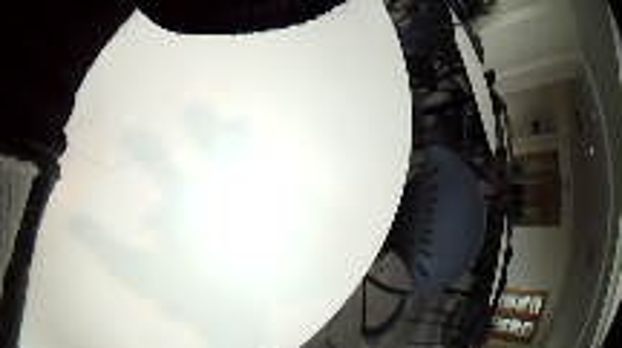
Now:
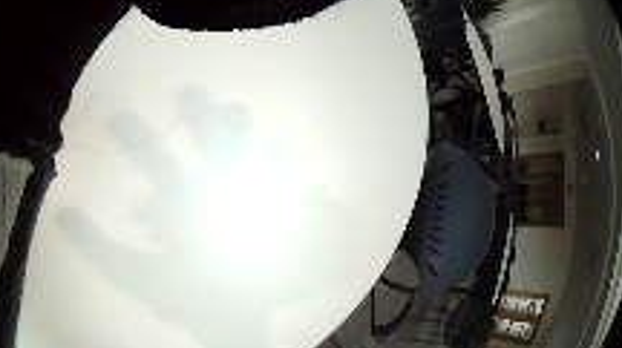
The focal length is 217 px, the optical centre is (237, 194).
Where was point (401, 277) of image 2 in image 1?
[394, 280]
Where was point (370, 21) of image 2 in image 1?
[356, 25]
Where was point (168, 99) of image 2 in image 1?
[150, 109]
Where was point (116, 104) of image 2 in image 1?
[103, 115]
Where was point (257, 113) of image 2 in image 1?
[235, 121]
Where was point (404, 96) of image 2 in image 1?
[386, 100]
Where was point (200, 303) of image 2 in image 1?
[181, 300]
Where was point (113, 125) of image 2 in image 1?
[100, 134]
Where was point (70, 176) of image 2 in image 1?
[61, 181]
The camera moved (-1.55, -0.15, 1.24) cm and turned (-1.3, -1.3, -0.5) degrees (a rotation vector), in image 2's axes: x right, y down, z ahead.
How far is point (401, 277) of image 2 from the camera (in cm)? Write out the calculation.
Match in image 1: (394, 280)
Lens distortion: too large to triangulate
Estimated depth ≈ 163.7 cm
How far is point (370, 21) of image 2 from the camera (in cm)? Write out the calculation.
Match in image 1: (356, 25)
Lens distortion: too large to triangulate
Estimated depth ≈ 23.6 cm
